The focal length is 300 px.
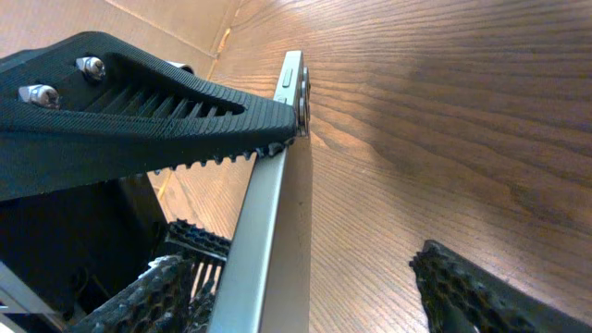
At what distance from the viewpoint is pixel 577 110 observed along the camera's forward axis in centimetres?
14.9

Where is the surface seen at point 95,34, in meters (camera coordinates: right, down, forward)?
(-0.062, -0.041, 0.094)

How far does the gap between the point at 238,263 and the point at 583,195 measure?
164 mm

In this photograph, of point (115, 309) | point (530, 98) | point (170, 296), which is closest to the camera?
point (115, 309)

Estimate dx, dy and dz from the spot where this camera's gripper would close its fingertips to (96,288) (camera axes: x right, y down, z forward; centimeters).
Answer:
(-7.7, 1.3, 2.1)

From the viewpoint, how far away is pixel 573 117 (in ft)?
0.491

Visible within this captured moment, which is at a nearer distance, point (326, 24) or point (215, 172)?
point (326, 24)

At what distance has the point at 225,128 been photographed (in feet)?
0.246

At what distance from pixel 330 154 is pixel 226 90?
0.212 m

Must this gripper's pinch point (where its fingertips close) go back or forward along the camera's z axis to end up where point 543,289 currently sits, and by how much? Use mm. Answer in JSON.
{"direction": "forward", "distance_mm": 43}

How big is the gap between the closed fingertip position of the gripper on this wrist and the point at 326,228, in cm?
17.5

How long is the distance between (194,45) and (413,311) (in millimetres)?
784

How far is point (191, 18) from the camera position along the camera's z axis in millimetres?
719

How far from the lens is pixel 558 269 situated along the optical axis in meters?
0.136

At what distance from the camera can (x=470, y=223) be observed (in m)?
0.172

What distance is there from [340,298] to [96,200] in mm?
183

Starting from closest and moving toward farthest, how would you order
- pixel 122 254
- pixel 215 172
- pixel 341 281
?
pixel 122 254
pixel 341 281
pixel 215 172

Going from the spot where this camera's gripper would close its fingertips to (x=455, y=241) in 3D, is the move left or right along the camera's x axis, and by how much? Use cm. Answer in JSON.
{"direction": "right", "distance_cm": 9.6}

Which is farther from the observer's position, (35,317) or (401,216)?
(401,216)

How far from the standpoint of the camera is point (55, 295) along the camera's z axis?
0.092 meters

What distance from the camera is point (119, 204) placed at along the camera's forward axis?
0.419 feet

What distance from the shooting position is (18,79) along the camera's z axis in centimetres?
7.1

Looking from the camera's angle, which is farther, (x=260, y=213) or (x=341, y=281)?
(x=341, y=281)

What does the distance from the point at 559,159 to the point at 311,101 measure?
24.8 centimetres

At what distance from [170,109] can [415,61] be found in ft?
0.716

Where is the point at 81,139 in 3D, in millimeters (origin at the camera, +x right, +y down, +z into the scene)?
(-44, -5, 63)

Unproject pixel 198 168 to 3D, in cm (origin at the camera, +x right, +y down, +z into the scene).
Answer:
(-20.1, 0.8, 63.5)
